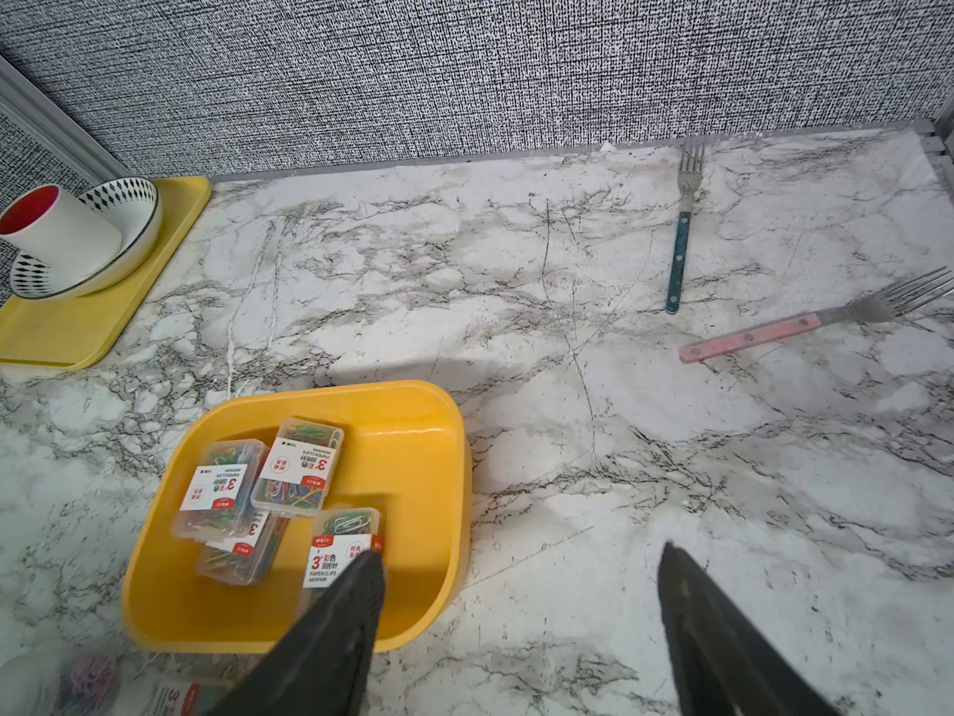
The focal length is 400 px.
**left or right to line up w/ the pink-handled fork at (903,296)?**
right

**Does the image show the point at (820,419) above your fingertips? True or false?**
True

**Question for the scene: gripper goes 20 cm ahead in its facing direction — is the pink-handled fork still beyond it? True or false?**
True

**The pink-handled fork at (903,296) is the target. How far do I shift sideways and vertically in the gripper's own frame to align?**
33.5 cm right / 3.2 cm down

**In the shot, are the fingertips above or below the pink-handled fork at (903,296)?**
Below

